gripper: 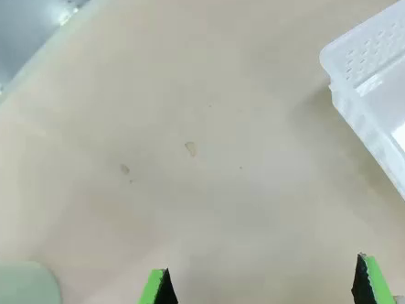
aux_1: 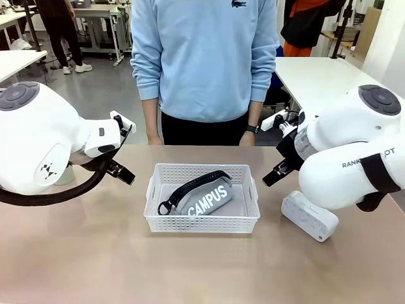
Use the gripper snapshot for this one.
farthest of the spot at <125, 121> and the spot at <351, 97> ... the spot at <125, 121>
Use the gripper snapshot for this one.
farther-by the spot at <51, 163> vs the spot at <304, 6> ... 44 millimeters
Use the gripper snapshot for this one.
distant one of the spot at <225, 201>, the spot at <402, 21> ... the spot at <225, 201>
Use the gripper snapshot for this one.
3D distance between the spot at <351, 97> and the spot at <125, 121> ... 192 millimeters
